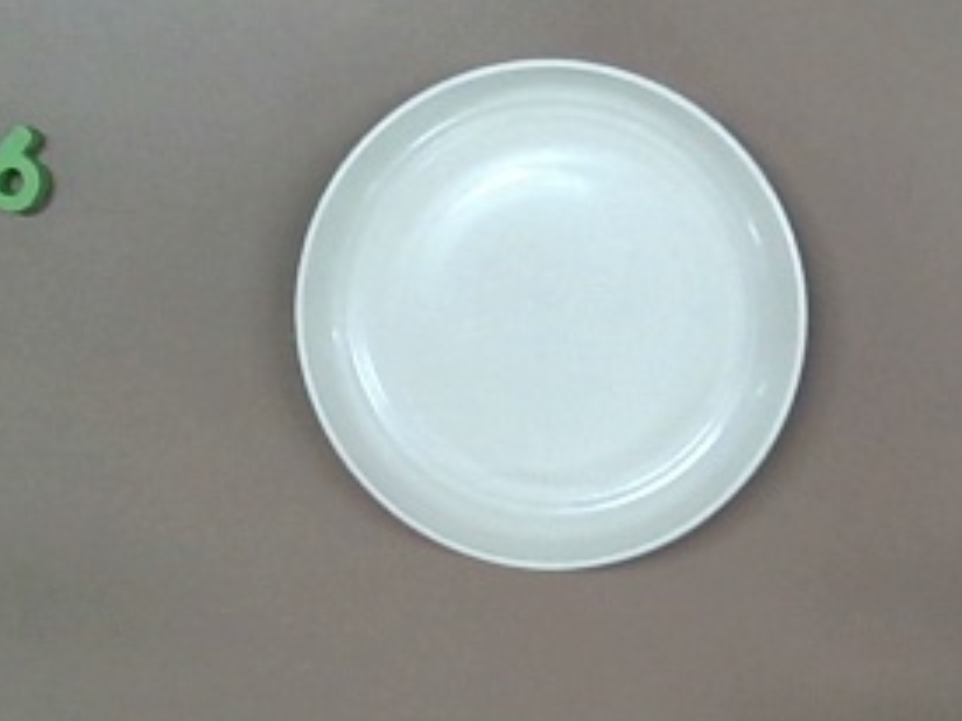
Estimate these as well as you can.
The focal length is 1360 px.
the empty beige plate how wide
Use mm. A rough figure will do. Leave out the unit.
200

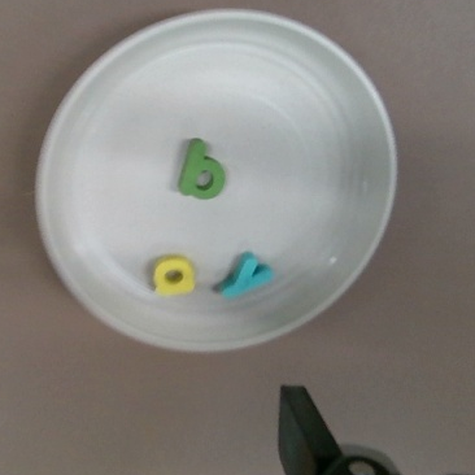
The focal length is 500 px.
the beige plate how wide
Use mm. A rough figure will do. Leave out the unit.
198

